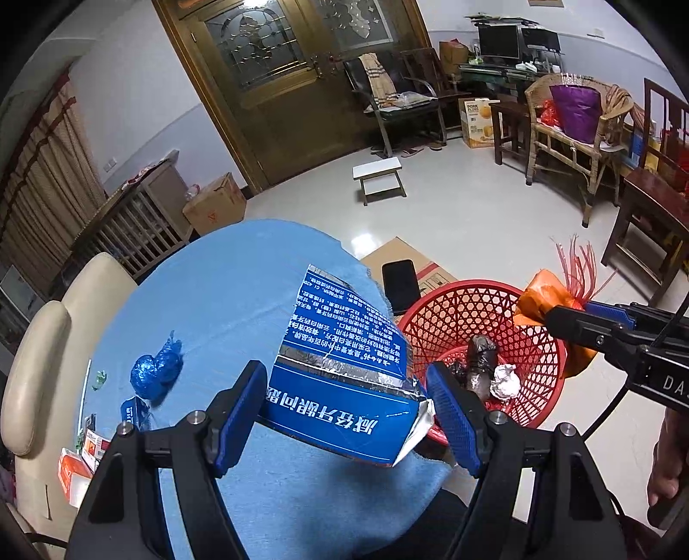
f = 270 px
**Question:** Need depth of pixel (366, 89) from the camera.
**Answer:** about 178.3 cm

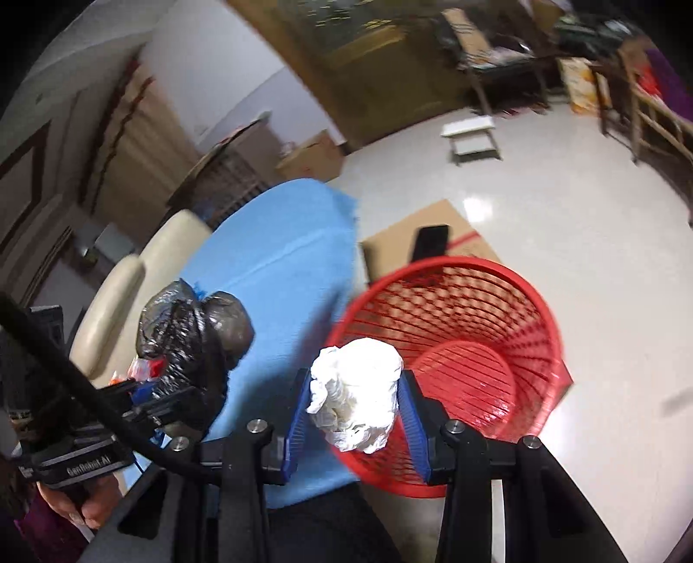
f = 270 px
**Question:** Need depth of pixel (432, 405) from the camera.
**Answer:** about 8.3 cm

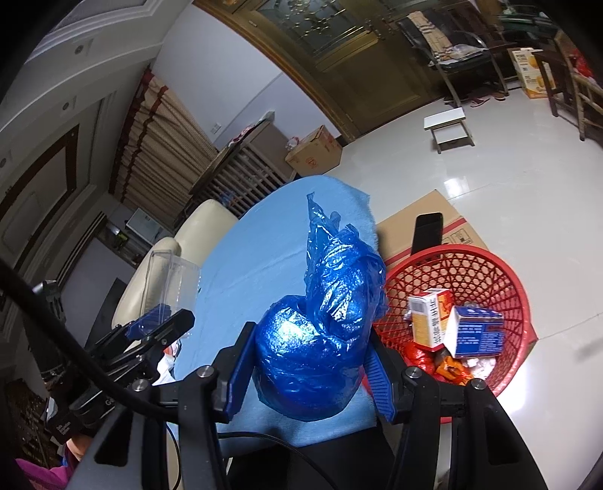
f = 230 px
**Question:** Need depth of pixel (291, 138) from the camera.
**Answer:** about 232.5 cm

